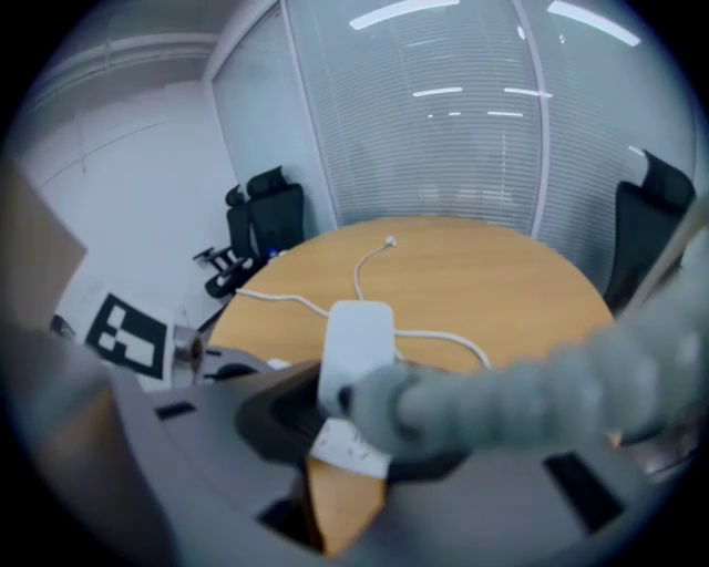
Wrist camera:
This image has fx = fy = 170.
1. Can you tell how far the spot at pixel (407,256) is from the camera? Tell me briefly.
It's roughly 44.1 cm from the lens.
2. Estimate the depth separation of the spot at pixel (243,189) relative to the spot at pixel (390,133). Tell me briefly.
Roughly 68.5 cm farther from the camera.
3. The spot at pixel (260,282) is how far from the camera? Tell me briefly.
Close to 47.2 cm.
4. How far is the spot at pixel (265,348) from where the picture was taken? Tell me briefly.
Somewhere near 26.3 cm.
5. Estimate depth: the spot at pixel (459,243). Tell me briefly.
Roughly 45.5 cm from the viewpoint.
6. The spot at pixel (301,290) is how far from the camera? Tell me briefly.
I'd estimate 39.5 cm.
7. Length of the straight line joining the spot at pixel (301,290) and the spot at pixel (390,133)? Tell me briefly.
Best guess: 76.3 cm.
